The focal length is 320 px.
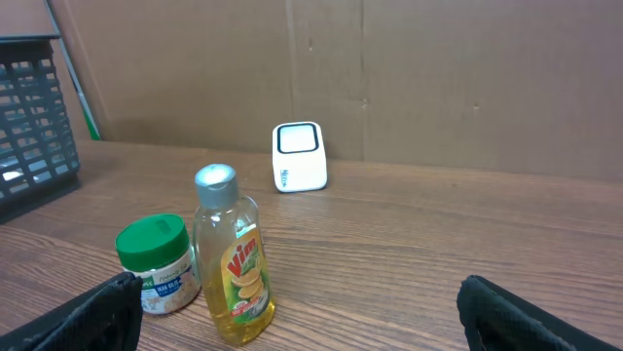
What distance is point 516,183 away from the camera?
514mm

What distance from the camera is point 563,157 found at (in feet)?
1.675

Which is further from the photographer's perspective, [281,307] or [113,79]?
[113,79]

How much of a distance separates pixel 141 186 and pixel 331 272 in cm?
44.1

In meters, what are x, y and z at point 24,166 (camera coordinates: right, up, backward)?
(-0.481, 0.013, -0.530)

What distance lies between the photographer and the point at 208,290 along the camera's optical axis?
26.7 cm

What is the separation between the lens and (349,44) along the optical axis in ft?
1.853

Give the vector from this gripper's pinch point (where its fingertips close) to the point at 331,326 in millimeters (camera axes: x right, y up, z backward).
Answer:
(22, -109, -204)

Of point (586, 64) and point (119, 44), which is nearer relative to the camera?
point (586, 64)

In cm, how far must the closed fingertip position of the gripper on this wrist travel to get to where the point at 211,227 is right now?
16.6

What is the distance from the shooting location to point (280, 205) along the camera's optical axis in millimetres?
510

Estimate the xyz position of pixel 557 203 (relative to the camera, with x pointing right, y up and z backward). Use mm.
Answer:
(360, -42, -452)

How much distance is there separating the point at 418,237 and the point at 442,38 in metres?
0.325

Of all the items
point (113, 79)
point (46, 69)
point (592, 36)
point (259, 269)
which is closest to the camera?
point (259, 269)

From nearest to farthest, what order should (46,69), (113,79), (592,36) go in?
(592,36), (46,69), (113,79)

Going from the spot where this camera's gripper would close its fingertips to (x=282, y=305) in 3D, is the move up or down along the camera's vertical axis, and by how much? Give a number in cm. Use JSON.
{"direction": "down", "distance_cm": 10.0}

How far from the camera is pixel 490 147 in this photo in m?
0.548

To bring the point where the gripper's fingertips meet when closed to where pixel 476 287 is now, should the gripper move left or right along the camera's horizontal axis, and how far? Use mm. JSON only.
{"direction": "right", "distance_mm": 47}

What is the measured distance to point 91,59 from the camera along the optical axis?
86.4cm

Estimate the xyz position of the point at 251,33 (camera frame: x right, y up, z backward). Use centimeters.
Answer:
(-11.4, 28.0, -62.9)

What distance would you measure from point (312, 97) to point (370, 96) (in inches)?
4.57

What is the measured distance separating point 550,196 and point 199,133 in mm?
737

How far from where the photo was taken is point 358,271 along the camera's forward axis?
360mm

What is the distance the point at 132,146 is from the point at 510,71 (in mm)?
881

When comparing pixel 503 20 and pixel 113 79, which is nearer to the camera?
pixel 503 20

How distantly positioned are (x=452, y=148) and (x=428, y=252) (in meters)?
0.265

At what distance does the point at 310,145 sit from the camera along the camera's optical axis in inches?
21.62
